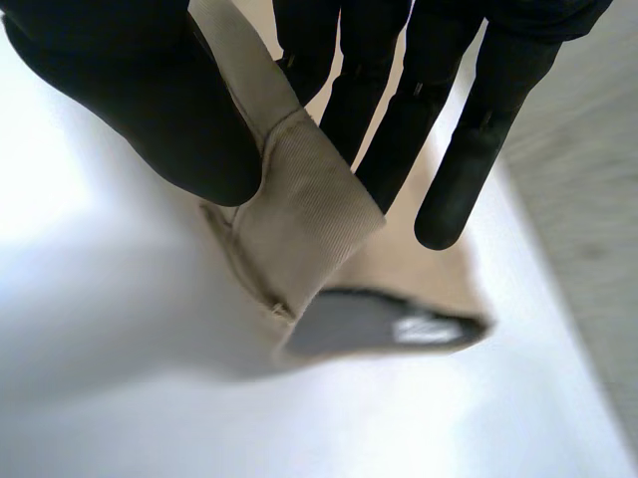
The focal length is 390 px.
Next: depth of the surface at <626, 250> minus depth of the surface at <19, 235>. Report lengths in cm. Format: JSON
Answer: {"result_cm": 39.1}
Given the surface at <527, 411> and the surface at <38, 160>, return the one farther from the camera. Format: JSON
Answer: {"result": "surface at <527, 411>"}
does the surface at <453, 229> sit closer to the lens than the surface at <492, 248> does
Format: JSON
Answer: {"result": true}
